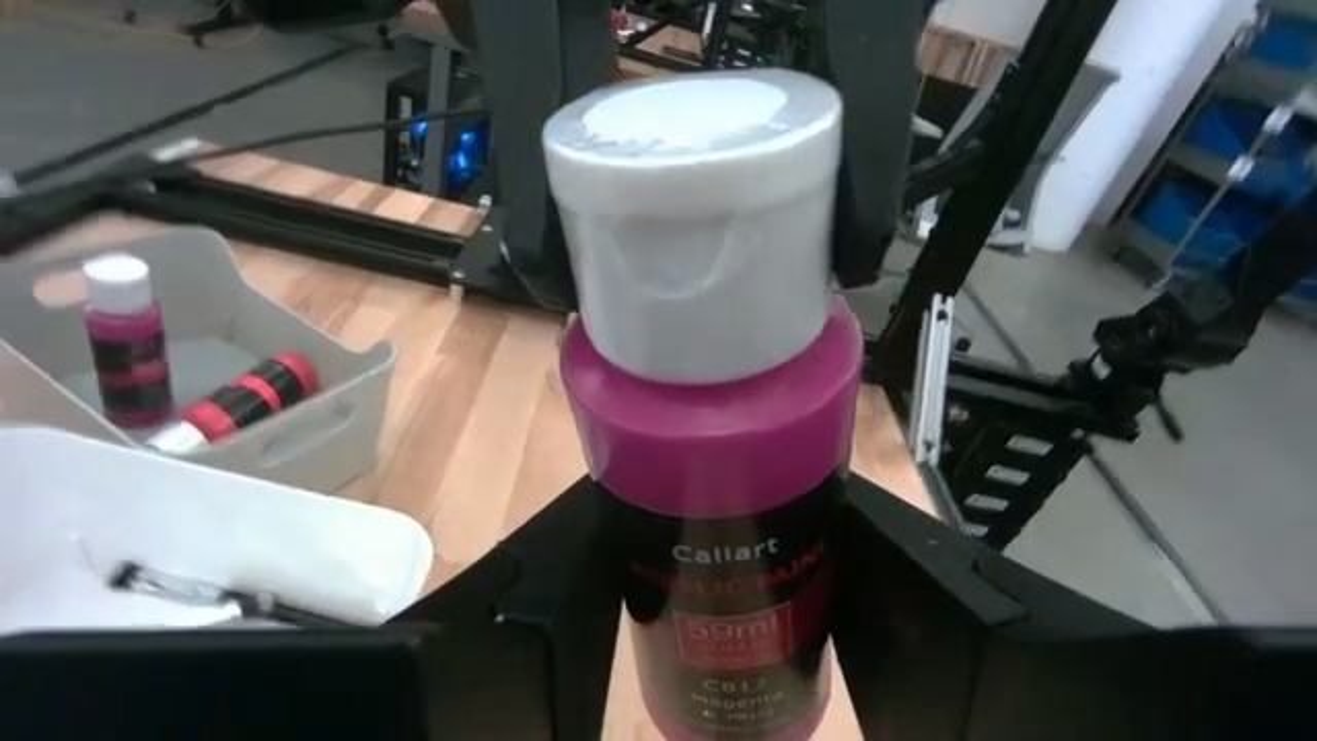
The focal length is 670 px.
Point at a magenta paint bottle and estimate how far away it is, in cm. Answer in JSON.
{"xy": [126, 320], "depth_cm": 35.2}
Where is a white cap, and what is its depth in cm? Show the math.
Location: (116, 274)
Opposite edges: (113, 253), (123, 314)
Size in the image = sqrt((123 - 113)^2 + (314 - 253)^2) = 62 px
Actual size ≈ 3.3 cm
Distance from the camera = focal length * actual size / size in the image = 670 * 3.3 / 62 = 35.7 cm
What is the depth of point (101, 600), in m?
0.30
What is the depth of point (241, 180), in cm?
67.5
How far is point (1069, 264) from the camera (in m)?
3.91
